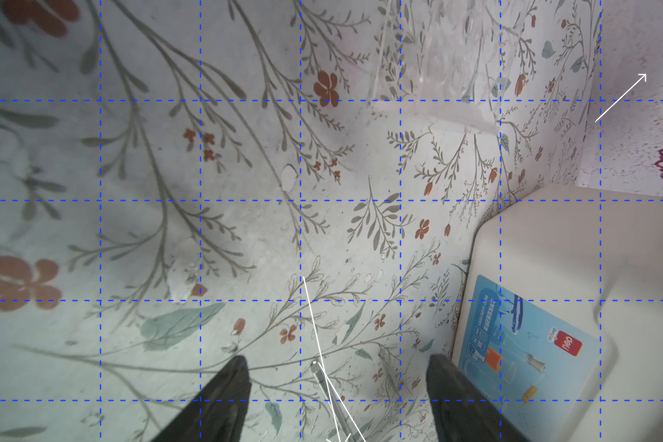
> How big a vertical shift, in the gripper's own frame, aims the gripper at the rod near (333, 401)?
125 millimeters down.
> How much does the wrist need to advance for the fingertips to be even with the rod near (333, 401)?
~63 millimeters.
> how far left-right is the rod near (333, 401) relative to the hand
5 millimeters to the left.
